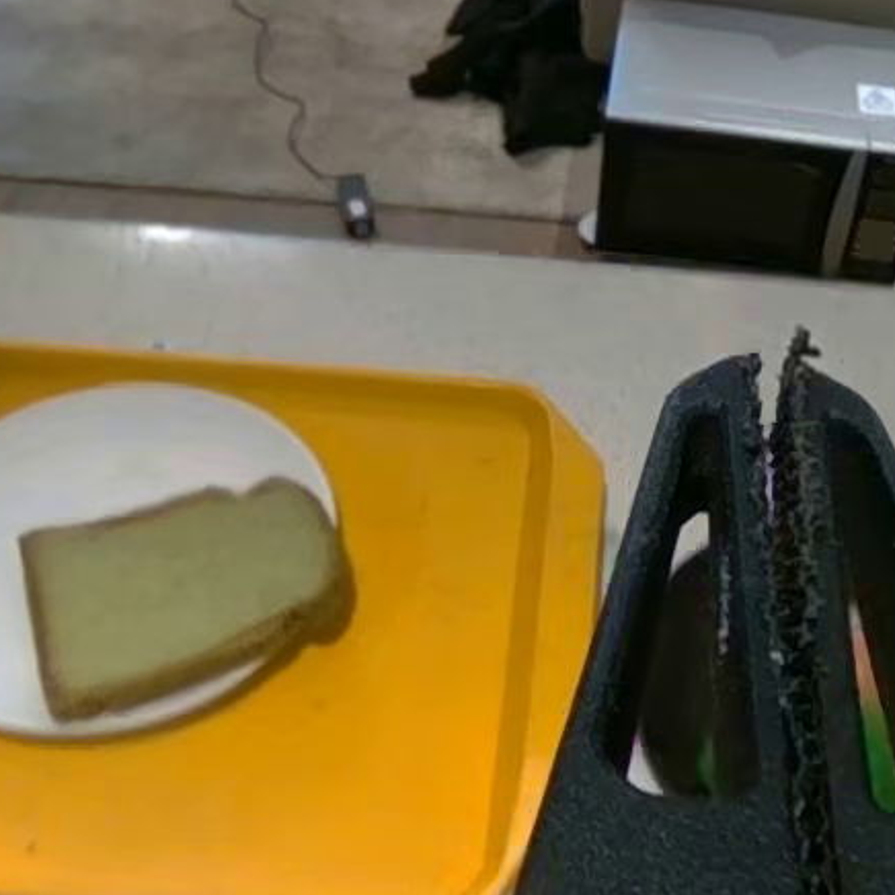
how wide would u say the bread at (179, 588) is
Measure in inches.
roughly 5.2 inches

